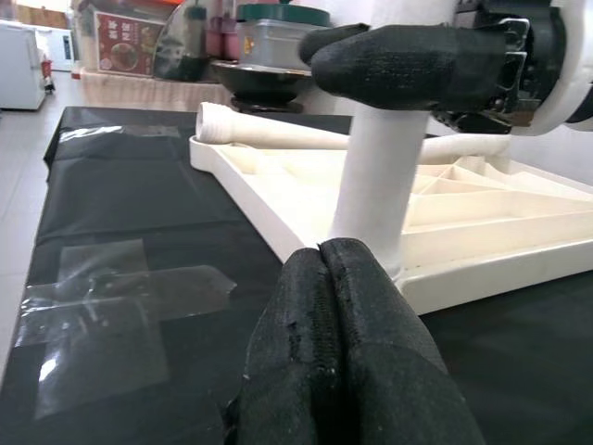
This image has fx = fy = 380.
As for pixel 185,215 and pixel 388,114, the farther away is pixel 185,215.
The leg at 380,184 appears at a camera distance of 201 mm.
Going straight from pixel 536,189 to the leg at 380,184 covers 471 mm.
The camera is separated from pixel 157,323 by 232 mm.
